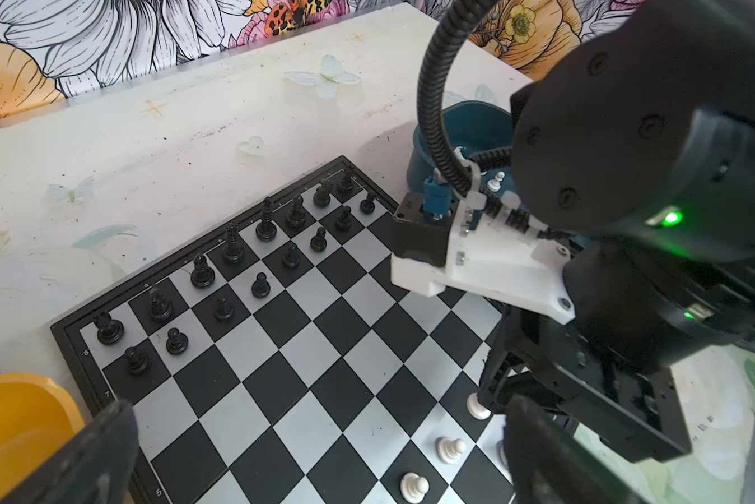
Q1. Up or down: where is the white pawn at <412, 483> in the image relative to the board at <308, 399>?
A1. Down.

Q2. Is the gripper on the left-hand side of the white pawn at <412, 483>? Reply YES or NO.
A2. YES.

